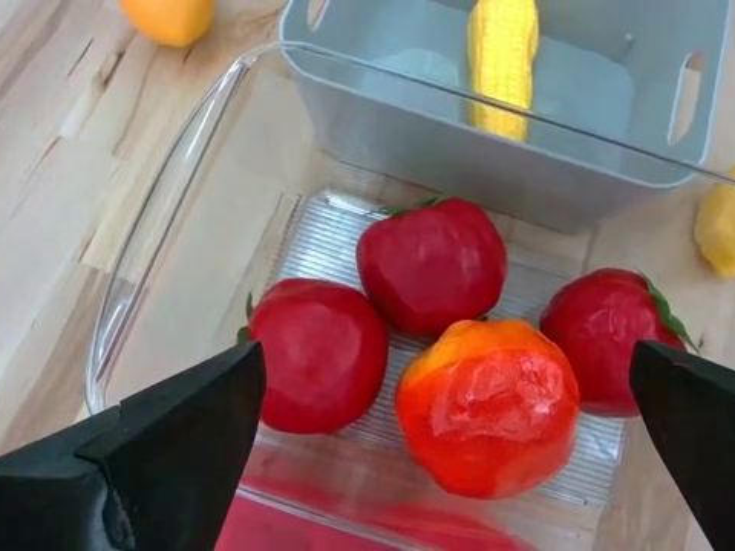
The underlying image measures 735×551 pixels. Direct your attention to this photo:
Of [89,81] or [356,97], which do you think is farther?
[89,81]

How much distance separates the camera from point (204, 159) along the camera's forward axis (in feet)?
0.953

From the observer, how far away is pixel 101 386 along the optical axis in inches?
10.18

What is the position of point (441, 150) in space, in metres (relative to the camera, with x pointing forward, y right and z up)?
(0.232, 0.035, 0.059)

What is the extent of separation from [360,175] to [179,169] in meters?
0.102

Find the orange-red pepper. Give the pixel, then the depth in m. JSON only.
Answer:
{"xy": [490, 404], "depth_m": 0.180}

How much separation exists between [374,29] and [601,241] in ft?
0.620

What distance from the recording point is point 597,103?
297mm

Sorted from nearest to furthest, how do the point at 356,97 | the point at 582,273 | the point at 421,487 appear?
the point at 356,97 → the point at 421,487 → the point at 582,273

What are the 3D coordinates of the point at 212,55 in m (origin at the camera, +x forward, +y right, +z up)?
(0.308, -0.094, 0.133)

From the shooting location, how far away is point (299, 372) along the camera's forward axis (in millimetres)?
195

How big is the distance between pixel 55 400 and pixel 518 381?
0.225 m

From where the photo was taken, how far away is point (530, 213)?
26.7 centimetres

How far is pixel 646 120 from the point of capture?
0.882 feet

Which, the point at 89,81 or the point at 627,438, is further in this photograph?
the point at 89,81

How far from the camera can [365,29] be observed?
0.307 meters

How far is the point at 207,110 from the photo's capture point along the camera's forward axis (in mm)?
298
